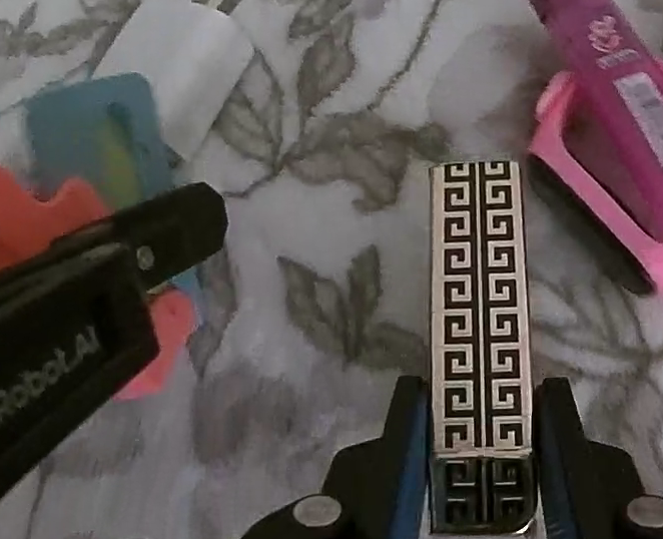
<question>between point [70, 529] and point [463, 229] which is further from camera</question>
<answer>point [70, 529]</answer>
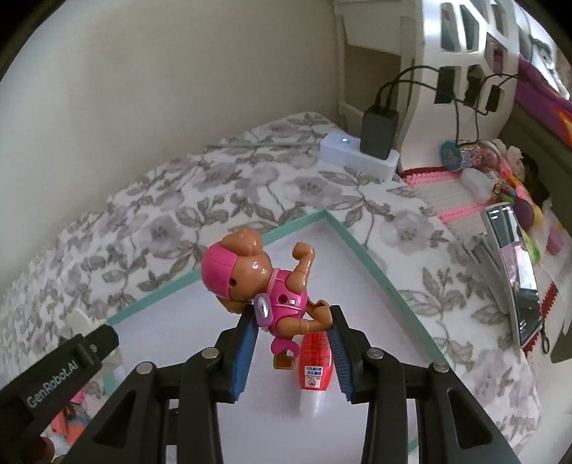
<question>between point [127, 350] and point [132, 130] which is further from camera</question>
<answer>point [132, 130]</answer>
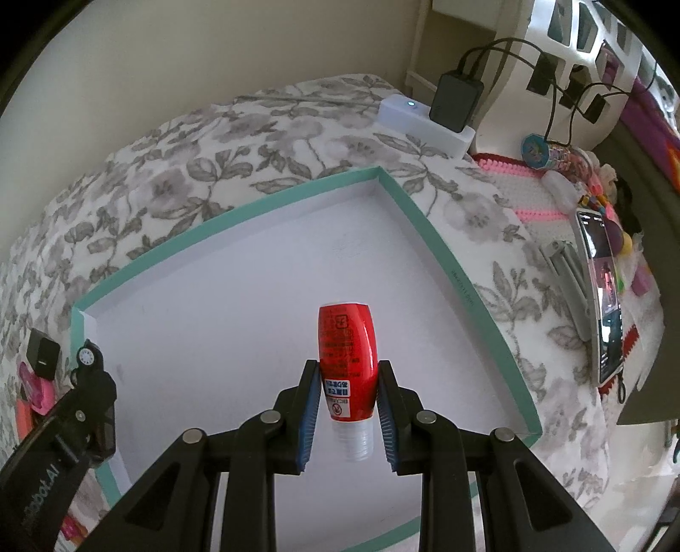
<question>between point [323, 400] and point [320, 354] which is further from camera</question>
<answer>point [323, 400]</answer>
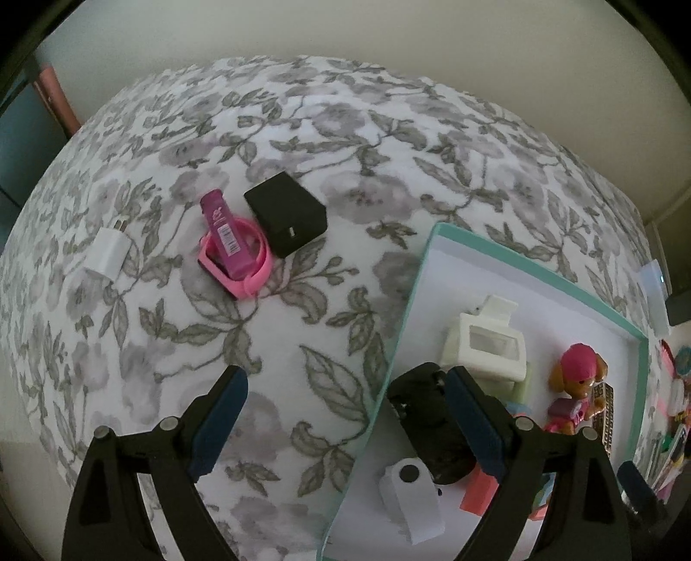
<question>between point [315, 120] and point [433, 197] which is further from camera</question>
<answer>point [315, 120]</answer>
